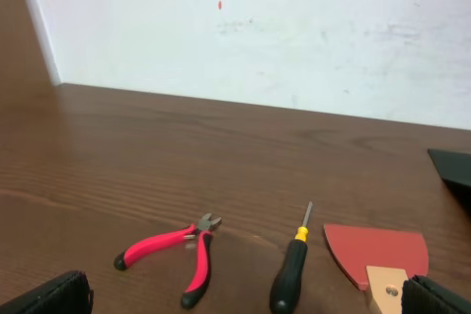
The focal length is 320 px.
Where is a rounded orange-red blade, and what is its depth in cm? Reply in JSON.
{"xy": [362, 247], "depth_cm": 30.5}
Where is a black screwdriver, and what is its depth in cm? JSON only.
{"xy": [286, 285], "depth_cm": 26.4}
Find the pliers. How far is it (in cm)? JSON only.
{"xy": [154, 243], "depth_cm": 30.5}
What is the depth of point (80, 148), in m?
0.47
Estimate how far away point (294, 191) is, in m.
0.40
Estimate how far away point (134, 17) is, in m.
0.57
